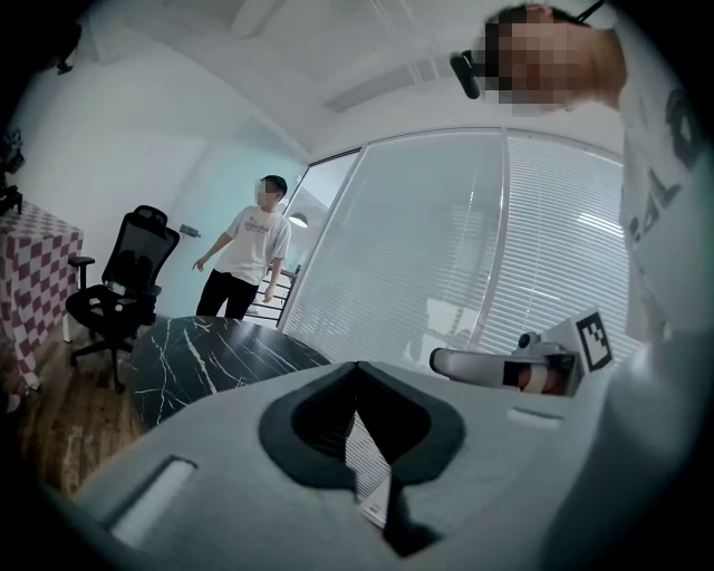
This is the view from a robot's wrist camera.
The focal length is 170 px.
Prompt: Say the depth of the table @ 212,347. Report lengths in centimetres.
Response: It's about 48.3 cm away.

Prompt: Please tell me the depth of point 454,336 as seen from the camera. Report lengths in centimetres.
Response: 60.9 cm.

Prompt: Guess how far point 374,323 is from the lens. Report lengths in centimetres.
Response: The depth is 81.4 cm.

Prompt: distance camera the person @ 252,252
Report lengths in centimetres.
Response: Estimated at 112.9 cm.

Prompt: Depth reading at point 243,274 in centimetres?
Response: The depth is 110.8 cm.

